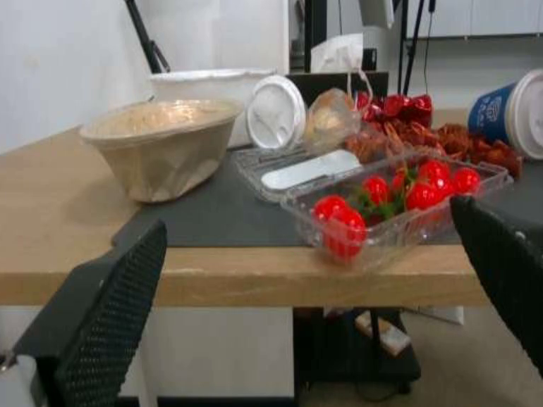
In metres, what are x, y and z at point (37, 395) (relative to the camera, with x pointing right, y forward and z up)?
(-0.046, 0.069, -0.028)

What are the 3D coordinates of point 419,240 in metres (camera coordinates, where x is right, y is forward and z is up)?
(0.111, 0.252, -0.021)

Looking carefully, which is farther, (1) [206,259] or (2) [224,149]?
(2) [224,149]

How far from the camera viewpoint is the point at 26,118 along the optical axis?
878 millimetres

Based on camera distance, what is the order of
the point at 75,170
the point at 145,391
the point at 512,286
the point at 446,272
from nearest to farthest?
the point at 512,286 < the point at 446,272 < the point at 75,170 < the point at 145,391

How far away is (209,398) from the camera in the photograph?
106.8 cm

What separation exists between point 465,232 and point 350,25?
2.651 m

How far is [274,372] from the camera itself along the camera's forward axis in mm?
1036

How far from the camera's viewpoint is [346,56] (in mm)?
741

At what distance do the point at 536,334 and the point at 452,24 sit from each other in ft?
9.037

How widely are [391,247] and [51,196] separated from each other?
1.202 feet

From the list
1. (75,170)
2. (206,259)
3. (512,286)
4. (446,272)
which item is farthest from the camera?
(75,170)

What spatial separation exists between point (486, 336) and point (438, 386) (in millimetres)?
334

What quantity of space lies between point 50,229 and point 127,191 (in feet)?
0.229

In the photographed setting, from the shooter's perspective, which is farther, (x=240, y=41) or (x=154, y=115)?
(x=240, y=41)

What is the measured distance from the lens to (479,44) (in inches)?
105.95

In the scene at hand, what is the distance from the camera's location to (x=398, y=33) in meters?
2.552

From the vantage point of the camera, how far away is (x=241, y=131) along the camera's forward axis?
0.516 m

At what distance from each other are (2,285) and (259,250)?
188mm

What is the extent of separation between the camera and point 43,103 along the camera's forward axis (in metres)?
0.865

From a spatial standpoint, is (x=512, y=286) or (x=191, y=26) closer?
(x=512, y=286)

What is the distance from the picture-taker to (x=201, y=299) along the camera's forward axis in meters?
0.245

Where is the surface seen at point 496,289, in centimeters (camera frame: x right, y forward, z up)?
(6.2, 9.3, -1.8)
